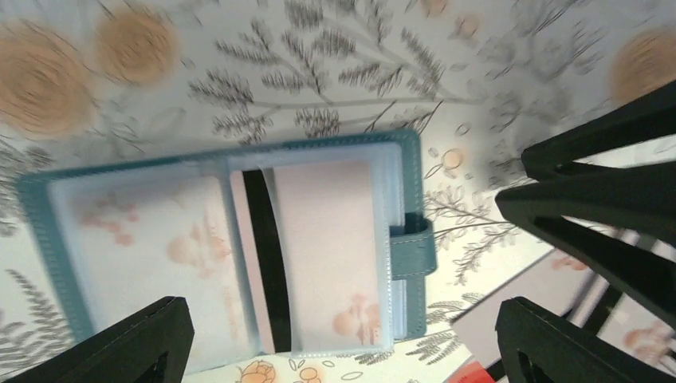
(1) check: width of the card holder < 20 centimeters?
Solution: yes
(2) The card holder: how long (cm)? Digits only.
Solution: 15.9
